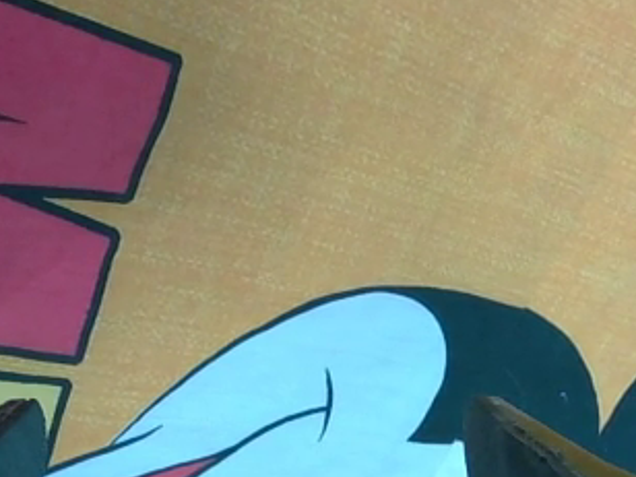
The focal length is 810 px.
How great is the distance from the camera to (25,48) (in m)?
0.154

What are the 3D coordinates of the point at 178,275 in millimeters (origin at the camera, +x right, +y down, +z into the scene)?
(-34, 9, 192)

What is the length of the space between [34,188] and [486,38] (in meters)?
0.118

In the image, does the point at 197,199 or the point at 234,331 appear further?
the point at 234,331

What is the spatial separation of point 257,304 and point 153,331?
0.028 meters

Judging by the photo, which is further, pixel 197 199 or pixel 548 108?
pixel 548 108

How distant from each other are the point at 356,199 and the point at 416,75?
0.033 m

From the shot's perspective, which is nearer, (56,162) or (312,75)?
(56,162)

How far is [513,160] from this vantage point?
23.3cm

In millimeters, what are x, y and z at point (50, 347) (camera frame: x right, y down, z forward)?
(-62, 25, 181)

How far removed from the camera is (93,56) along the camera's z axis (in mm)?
161

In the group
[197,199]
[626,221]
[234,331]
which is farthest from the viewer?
[626,221]

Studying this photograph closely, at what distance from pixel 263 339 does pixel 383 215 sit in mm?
46

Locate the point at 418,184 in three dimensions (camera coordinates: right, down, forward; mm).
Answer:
(26, -14, 219)

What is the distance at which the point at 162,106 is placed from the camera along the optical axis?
0.567 ft

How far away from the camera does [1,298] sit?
17.0 centimetres

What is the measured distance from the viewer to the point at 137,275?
0.610ft

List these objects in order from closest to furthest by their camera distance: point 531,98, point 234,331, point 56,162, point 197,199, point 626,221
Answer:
point 56,162 < point 197,199 < point 234,331 < point 531,98 < point 626,221

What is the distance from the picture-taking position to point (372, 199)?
0.213m

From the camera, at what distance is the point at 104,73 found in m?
0.163

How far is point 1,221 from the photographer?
0.538 feet

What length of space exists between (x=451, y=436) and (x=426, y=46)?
0.437 ft

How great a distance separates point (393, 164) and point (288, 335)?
0.173ft
